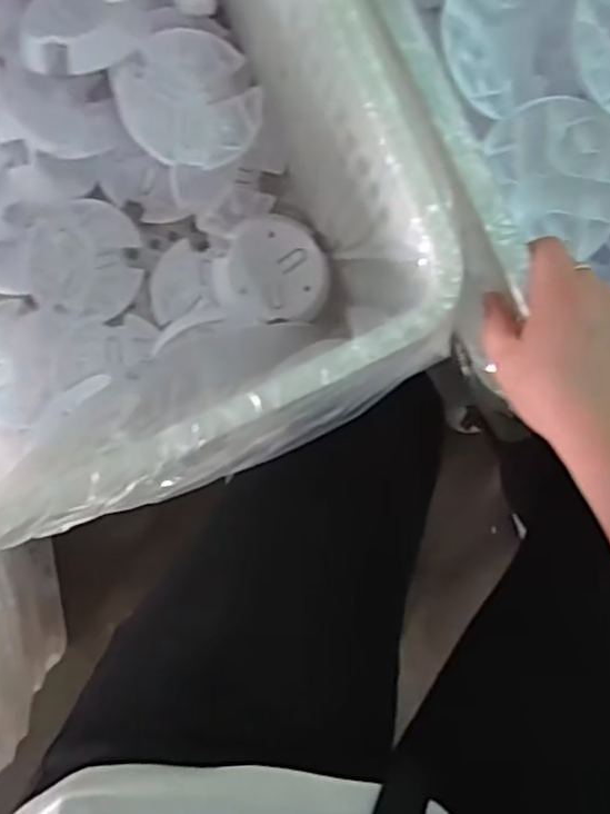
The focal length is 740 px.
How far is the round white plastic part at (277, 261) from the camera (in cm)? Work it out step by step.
Edges: (211, 268), (329, 268)
Actual size ~ 10.3 cm
Size in the image = 329 - 211 = 118 px
Depth = focal length * actual size / size in the image = 740 * 10.3 / 118 = 64.6 cm
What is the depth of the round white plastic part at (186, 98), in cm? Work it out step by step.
Edges: (114, 98), (261, 98)
Actual size ~ 11.3 cm
Size in the image = 261 - 114 = 147 px
Depth = focal length * actual size / size in the image = 740 * 11.3 / 147 = 56.9 cm
